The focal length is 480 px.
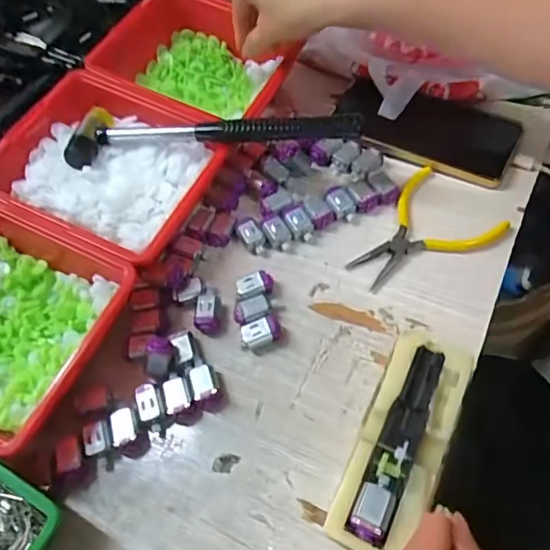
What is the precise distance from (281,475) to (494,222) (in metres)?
0.255

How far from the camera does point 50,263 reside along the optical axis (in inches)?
15.26

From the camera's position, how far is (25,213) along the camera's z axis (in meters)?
0.362

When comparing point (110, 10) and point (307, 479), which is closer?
point (307, 479)

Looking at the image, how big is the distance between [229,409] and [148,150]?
0.720 ft

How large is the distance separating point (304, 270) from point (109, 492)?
21.1 centimetres

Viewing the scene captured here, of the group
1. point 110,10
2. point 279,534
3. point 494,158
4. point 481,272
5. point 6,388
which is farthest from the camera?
point 110,10

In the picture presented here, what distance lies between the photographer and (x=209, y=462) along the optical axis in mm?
321

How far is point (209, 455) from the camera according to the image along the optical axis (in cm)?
32.3

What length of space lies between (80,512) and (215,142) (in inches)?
11.24

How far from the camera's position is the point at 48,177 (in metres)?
0.390

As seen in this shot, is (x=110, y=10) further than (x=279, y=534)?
Yes

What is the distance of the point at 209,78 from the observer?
19.20 inches

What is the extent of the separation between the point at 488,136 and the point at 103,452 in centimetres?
43.8

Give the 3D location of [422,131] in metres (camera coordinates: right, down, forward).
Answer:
(0.150, -0.146, 0.488)

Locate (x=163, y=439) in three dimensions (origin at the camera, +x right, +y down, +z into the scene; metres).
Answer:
(-0.077, 0.113, 0.331)

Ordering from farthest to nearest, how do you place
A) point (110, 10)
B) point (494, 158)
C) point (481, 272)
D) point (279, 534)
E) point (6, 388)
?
point (110, 10)
point (494, 158)
point (481, 272)
point (6, 388)
point (279, 534)

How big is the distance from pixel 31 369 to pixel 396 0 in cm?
36.1

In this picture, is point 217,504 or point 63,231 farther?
point 63,231

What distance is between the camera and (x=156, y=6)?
0.500 meters

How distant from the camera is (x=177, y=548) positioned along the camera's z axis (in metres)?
0.298

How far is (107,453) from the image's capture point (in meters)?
0.322

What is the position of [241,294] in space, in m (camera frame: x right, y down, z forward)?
(-0.025, 0.015, 0.367)
